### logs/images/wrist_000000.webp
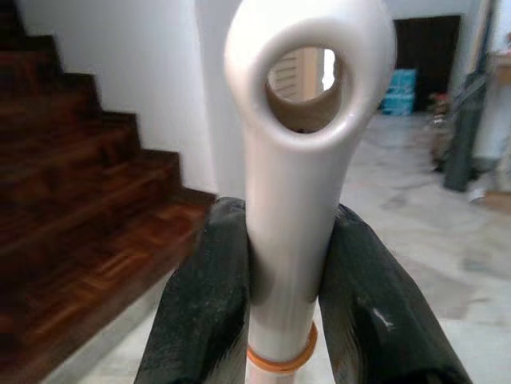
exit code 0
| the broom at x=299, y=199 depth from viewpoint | 6 centimetres. |
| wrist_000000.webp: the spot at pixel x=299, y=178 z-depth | 6 centimetres. |
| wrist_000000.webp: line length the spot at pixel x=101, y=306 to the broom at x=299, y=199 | 95 centimetres. |
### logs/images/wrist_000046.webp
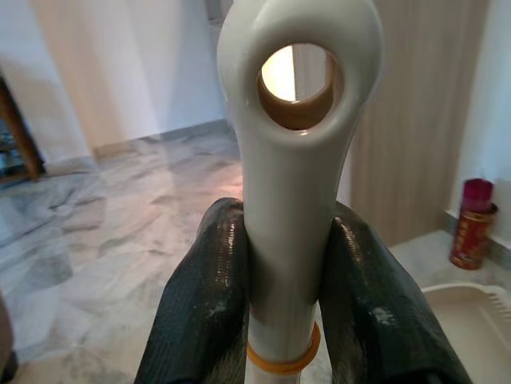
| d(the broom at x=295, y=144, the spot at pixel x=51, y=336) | 126 centimetres. |
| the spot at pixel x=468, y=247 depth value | 100 centimetres. |
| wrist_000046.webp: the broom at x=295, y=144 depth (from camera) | 6 centimetres. |
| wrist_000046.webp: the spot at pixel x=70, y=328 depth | 104 centimetres. |
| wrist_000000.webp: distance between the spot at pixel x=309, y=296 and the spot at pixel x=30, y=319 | 100 centimetres. |
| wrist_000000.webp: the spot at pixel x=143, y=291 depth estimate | 98 centimetres. |
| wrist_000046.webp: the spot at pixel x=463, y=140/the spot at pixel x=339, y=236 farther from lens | The spot at pixel x=463, y=140. |
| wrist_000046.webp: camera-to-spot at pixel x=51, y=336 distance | 102 centimetres. |
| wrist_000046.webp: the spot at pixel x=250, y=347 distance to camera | 9 centimetres. |
